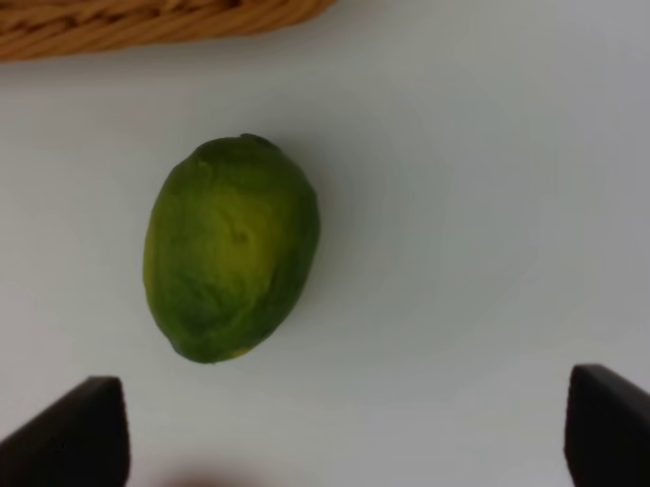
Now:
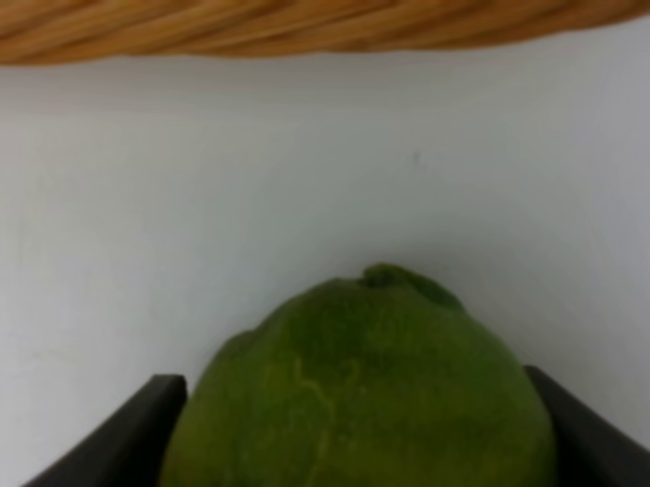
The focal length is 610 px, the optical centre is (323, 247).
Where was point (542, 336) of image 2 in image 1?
[346, 183]
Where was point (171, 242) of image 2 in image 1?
[147, 155]
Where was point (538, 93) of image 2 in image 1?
[332, 58]
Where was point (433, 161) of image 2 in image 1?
[282, 98]
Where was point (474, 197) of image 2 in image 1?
[305, 115]
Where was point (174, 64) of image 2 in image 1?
[139, 59]
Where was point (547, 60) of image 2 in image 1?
[335, 40]
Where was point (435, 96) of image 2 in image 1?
[280, 64]
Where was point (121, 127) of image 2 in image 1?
[114, 96]
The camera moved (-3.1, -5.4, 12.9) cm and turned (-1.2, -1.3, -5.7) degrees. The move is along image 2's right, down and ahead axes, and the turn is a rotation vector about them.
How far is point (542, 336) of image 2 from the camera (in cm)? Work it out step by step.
Same point in image 1: (346, 183)
Lens distortion: small
With the camera's turn undone = (346, 183) rotated by (1.2, 1.3, 5.7) degrees = (367, 173)
Disparity in x = 367 - 542 = -175 px
Pixels from centre = 367 - 323 = 44 px
Depth = (focal length * move right - pixels from centre * move ahead) / disparity = (610 * (-3.1) - 44 * 12.9) / (-175) = (-1891 - 567.6) / (-175) = -2458.6 / (-175) = 14.0 cm
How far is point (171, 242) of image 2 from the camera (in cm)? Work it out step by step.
Same point in image 1: (147, 155)
Lens distortion: small
With the camera's turn undone = (147, 155) rotated by (1.2, 1.3, 5.7) degrees = (172, 126)
Disparity in y = 126 - 242 = -116 px
Pixels from centre = 126 - 247 = -121 px
Depth = (focal length * move down - pixels from centre * move ahead) / disparity = (610 * (-5.4) - (-121) * 12.9) / (-116) = (-3294 - (-1560.9)) / (-116) = -1733.1 / (-116) = 14.9 cm
